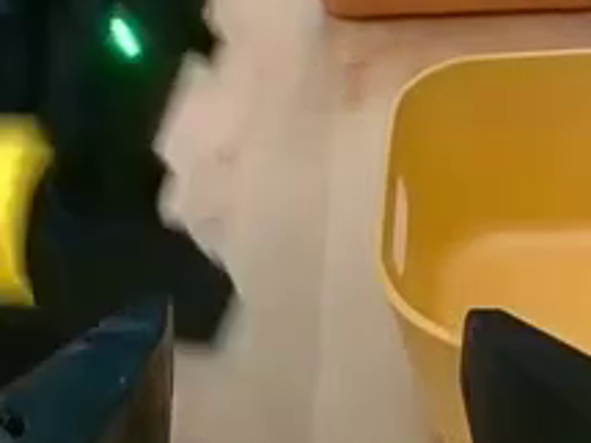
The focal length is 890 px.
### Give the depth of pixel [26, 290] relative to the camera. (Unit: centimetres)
19.2 centimetres

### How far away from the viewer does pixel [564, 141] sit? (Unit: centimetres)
34.5 centimetres

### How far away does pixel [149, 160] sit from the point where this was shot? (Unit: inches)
10.0 inches

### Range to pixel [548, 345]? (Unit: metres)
0.093 metres

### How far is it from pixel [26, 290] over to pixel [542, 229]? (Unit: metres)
0.234 metres

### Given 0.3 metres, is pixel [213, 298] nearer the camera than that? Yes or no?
Yes

